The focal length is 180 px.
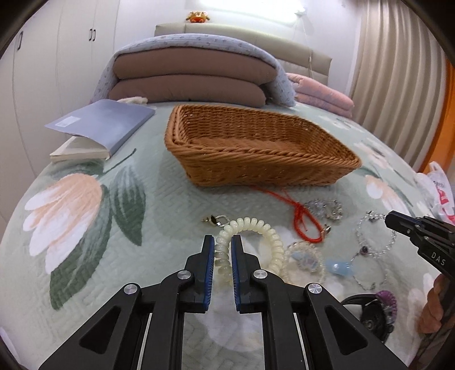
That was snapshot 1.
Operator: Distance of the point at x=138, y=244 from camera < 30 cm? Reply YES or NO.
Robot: YES.
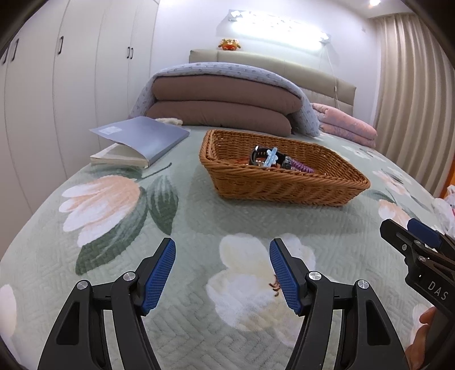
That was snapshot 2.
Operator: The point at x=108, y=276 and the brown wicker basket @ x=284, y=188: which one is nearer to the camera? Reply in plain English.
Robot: the point at x=108, y=276
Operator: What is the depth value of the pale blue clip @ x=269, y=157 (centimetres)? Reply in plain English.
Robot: 25.3 cm.
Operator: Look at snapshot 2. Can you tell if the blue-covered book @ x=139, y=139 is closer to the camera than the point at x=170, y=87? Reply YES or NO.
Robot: YES.
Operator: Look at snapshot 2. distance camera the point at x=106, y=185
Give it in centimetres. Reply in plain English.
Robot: The depth is 25.6 cm.
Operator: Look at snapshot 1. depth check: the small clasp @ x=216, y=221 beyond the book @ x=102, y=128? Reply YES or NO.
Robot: NO.
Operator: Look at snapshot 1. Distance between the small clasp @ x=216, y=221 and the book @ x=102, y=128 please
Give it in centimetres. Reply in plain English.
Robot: Roughly 28.7 cm in a straight line.
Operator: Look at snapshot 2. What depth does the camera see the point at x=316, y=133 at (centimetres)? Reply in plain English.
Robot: It's about 74.7 cm away.
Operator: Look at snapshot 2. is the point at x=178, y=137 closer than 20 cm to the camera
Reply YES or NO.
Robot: NO.
